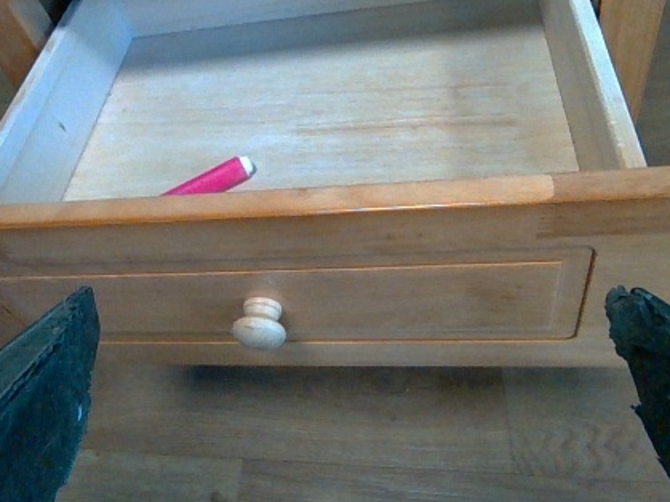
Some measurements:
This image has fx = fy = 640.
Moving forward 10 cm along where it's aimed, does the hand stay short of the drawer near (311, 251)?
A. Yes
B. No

A. Yes

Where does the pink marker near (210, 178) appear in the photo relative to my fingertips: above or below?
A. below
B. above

B. above

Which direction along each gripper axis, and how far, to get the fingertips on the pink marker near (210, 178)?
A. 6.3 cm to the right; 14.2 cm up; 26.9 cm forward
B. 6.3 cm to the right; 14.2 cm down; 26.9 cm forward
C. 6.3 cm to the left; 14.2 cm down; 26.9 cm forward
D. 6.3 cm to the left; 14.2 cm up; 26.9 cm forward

C. 6.3 cm to the left; 14.2 cm down; 26.9 cm forward

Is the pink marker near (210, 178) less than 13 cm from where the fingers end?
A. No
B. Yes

A. No

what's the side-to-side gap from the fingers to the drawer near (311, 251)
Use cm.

0.2 cm to the left

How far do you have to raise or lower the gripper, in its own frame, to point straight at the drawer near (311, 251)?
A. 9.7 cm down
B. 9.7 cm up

A. 9.7 cm down

